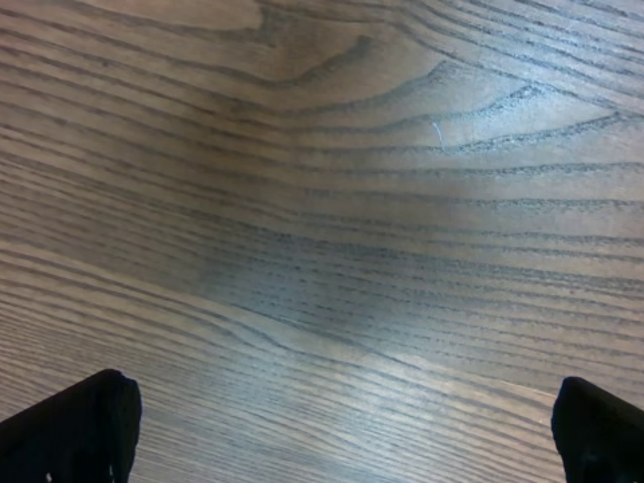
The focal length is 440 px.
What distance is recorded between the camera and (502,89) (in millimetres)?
153

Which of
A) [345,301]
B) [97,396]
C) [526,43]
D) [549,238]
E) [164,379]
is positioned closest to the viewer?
[97,396]

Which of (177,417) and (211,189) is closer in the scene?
(211,189)

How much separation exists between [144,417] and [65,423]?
0.168 m

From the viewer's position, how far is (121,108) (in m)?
0.175

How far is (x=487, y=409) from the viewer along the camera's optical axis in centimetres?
19.8

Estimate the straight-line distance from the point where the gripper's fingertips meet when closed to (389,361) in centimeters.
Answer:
10.7

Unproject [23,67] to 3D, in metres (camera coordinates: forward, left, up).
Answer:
(0.175, 0.117, 0.068)

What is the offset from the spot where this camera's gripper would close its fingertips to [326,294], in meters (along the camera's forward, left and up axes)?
(0.094, 0.001, 0.011)

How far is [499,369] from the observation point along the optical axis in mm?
190

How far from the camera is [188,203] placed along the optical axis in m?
0.184

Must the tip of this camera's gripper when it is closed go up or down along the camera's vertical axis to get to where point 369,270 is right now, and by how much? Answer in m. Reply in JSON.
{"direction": "up", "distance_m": 0.022}

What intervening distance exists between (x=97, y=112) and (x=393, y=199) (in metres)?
0.123

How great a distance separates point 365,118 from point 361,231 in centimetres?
4.4

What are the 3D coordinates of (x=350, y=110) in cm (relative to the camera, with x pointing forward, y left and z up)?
(16.3, -1.1, 4.9)

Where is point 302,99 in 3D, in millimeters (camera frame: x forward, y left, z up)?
(164, 7, 53)

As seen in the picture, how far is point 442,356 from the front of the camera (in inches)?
7.55

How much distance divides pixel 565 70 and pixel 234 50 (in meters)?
0.119

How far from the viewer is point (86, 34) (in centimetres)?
16.7

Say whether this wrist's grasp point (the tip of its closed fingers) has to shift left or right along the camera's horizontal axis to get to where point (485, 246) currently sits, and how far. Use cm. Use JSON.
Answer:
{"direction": "right", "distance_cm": 6.2}

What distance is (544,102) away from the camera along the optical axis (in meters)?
0.152

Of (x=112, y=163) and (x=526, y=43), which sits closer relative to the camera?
(x=526, y=43)

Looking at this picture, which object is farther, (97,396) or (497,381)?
(497,381)

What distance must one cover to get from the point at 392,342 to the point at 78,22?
0.586 feet

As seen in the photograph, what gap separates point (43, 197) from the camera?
193 millimetres

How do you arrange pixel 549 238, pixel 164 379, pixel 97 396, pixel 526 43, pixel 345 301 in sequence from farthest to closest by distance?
pixel 164 379, pixel 345 301, pixel 549 238, pixel 526 43, pixel 97 396

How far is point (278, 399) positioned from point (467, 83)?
16.2 centimetres
